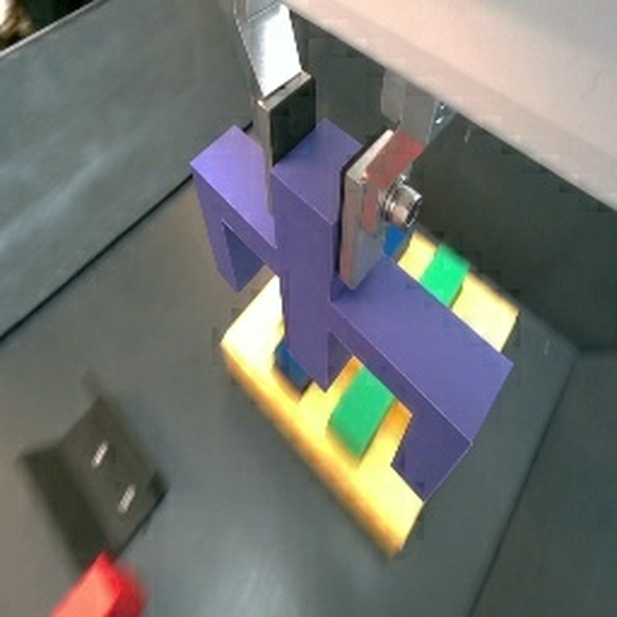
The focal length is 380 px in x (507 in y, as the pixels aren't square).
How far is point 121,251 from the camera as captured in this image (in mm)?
520

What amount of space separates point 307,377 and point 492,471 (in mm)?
214

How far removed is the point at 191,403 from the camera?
427mm

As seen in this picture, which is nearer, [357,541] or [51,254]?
[357,541]

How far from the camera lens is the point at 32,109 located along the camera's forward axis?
46.8 centimetres

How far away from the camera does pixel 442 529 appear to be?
0.370 metres

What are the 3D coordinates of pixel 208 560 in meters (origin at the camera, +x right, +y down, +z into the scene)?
(-0.090, 0.183, 0.360)

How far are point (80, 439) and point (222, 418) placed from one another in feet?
0.499

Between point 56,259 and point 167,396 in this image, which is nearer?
point 167,396

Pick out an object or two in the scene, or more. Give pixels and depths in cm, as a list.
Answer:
- board (362, 473): 34.0 cm

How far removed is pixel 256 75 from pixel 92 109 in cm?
48.8

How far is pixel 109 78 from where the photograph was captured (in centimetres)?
51.6

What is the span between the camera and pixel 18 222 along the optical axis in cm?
46.7

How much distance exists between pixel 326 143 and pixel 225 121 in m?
0.512

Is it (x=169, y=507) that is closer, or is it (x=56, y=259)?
(x=169, y=507)

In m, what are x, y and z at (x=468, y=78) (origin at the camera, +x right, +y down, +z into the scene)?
(0.029, -0.030, 0.065)

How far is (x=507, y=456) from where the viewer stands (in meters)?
0.399

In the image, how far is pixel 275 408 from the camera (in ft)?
1.243
